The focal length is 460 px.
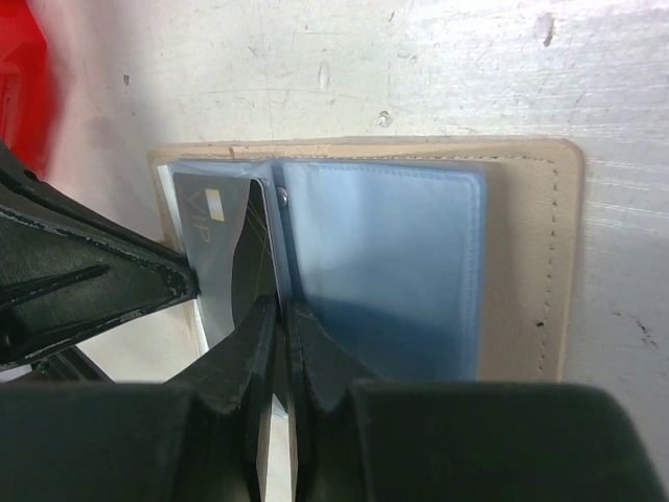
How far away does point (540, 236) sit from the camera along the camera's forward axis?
97 millimetres

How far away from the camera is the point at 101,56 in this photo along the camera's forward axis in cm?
19.5

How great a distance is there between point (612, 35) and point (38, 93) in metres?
0.291

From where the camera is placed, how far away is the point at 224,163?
0.148m

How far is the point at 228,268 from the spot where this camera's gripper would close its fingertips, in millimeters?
28

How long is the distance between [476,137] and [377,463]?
0.081 m

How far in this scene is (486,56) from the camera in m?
0.093

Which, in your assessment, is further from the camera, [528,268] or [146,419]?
[528,268]

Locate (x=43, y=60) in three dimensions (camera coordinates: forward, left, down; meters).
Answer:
(0.236, 0.162, -0.107)

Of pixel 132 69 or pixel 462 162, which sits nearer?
pixel 462 162

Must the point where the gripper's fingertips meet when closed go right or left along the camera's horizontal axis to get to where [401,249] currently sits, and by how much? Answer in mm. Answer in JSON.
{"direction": "right", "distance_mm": 35}

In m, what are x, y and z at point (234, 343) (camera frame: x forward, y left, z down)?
(0.099, 0.022, 0.020)

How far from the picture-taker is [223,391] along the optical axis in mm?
72

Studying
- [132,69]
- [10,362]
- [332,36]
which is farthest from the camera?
[132,69]

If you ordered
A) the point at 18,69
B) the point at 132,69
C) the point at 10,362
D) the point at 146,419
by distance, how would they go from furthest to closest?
the point at 18,69
the point at 132,69
the point at 10,362
the point at 146,419

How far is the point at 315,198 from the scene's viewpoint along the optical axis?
13.1 cm

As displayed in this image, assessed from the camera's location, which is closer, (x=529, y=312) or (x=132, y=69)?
(x=529, y=312)

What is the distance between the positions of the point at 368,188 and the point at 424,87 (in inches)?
1.10

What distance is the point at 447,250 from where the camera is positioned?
0.109m

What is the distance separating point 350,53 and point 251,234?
0.065 m

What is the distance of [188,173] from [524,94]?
114 millimetres

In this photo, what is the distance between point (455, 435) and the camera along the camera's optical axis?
3.2 cm

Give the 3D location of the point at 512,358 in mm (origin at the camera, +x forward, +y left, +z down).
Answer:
(110, -41, 25)

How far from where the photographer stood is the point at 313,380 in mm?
80

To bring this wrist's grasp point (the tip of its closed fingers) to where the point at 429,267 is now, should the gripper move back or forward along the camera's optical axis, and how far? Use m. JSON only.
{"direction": "back", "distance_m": 0.034}

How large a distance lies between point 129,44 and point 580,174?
6.76 inches

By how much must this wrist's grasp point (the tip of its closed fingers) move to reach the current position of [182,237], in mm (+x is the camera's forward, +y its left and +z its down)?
(31, 44, -23)
